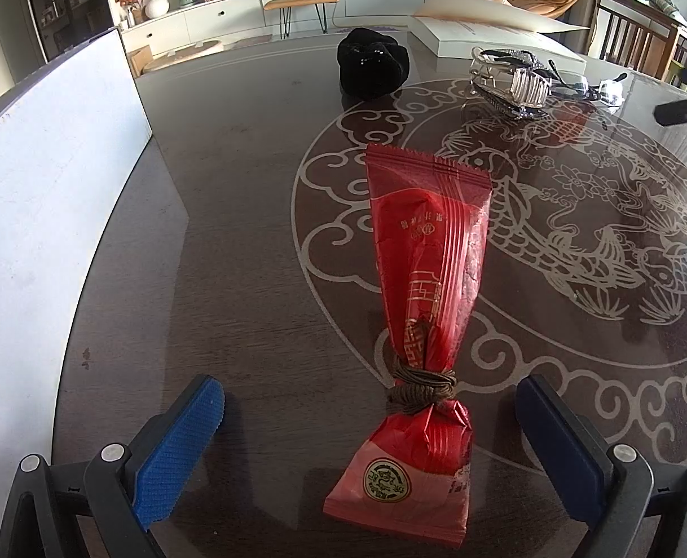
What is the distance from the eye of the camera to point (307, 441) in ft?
0.344

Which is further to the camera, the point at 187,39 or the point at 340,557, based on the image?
the point at 187,39

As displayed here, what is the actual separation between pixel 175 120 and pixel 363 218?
206 millimetres

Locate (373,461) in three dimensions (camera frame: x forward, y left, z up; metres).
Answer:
(0.082, -0.007, -0.048)

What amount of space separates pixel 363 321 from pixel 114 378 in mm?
109

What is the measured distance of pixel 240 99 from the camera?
0.258 m

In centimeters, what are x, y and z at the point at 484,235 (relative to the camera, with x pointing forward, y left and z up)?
(10.0, -4.3, 1.3)

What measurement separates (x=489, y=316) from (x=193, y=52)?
2.644m

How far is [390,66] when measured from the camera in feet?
0.665

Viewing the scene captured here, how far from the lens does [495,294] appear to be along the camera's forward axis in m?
0.133

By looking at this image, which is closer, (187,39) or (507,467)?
(507,467)

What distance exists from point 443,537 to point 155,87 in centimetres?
45.8

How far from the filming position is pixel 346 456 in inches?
4.00

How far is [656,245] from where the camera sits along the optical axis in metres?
0.143

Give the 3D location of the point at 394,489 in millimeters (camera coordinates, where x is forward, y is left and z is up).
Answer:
(77, -12, -54)

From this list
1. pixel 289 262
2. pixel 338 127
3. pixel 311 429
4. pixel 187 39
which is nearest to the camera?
pixel 311 429

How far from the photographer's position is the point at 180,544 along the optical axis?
0.271 feet

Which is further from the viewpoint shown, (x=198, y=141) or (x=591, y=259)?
(x=198, y=141)

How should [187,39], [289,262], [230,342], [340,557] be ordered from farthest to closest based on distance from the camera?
[187,39]
[289,262]
[230,342]
[340,557]

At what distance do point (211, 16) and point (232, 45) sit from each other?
322 millimetres

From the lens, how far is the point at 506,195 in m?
0.168

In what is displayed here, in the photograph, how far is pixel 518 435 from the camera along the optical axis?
9.9cm

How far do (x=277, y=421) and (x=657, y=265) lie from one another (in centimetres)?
20.5
